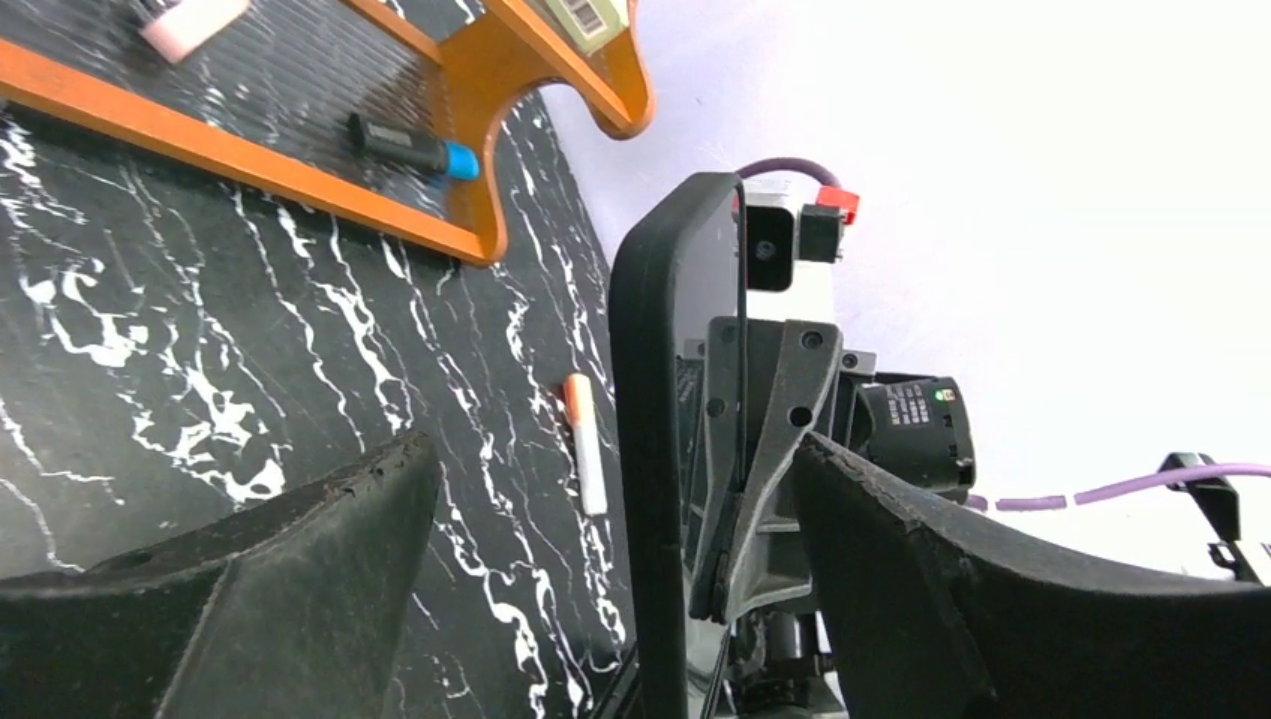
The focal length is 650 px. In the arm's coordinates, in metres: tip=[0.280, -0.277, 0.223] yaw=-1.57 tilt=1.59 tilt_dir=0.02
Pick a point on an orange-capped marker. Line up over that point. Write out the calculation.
Orange-capped marker: at (580, 405)
Going straight down, the gripper lands at: (113, 608)
Gap right in the picture ≈ 0.251 m
Gap up in the picture ≈ 0.251 m
Picture right, in the arm's axes = (cos(yaw), sin(yaw)) = (cos(-1.57), sin(-1.57)) = (0.001, -1.000)
Picture up, in the arm's axes = (-sin(yaw), cos(yaw)) = (1.000, 0.001)
Move = gap right × picture right + gap up × picture up = 0.251 × (0.001, -1.000) + 0.251 × (1.000, 0.001) = (0.251, -0.251) m
New position = tip + move = (0.280, -0.277) + (0.251, -0.251) = (0.531, -0.528) m
Length of the move = √(0.251² + (-0.251)²) = 0.355 m
Lined up before the move (within 0.02 m)? 0.355 ≥ 0.02, so no
